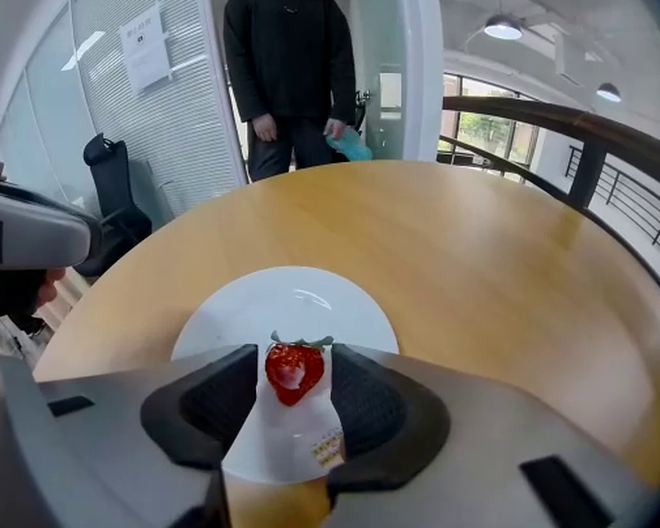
### Give the depth of the spot at pixel (411,340) relative to the camera. I need it in mm. Roughly is fine.
135 millimetres from the camera.

### How far away does the strawberry near (294,370) sit from the point where this was shot? I need it in mm. Roughly is fine.
Roughly 89 millimetres from the viewpoint.

### How far from the spot at pixel (237,319) is the strawberry near (294,370)? I need it in mm. Roughly is fine.
I'd say 74 millimetres.

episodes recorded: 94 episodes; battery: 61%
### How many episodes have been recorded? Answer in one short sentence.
94 episodes have been recorded.

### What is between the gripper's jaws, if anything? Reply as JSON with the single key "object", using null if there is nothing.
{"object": "strawberry"}

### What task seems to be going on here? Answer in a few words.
Picking up or placing a strawberry

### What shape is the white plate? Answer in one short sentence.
The white plate is round.

### Along the viewing direction, how far away is the spot at pixel (135,211)? I need it in mm. Roughly is fine.
The depth is 840 millimetres.

